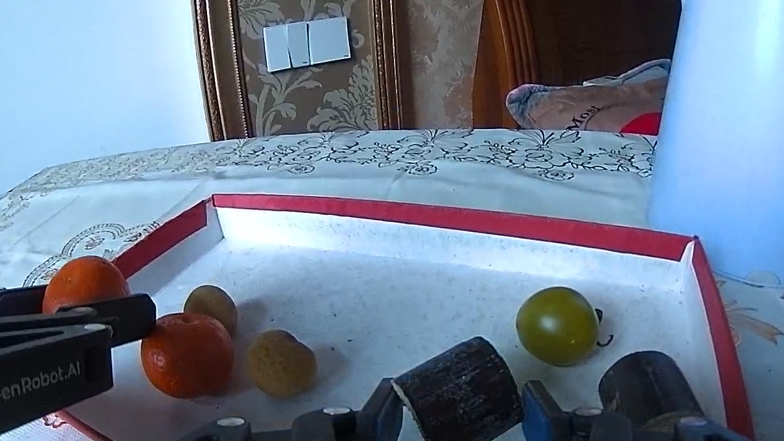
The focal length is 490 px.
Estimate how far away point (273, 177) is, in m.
0.432
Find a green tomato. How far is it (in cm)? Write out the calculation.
Location: (557, 326)
Endpoints: (528, 297), (588, 357)
Apparent span = √((588 − 528)² + (357 − 297)²) = 85 px
True span ≈ 3.6 cm
Depth = focal length × true span / apparent span = 490 × 3.6 / 85 = 20.8 cm
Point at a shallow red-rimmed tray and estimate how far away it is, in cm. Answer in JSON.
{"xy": [456, 225], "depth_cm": 27.6}
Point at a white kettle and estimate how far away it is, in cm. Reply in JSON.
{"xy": [769, 120], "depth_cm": 23.4}
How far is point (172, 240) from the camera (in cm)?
28.4
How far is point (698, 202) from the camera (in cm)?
28.1
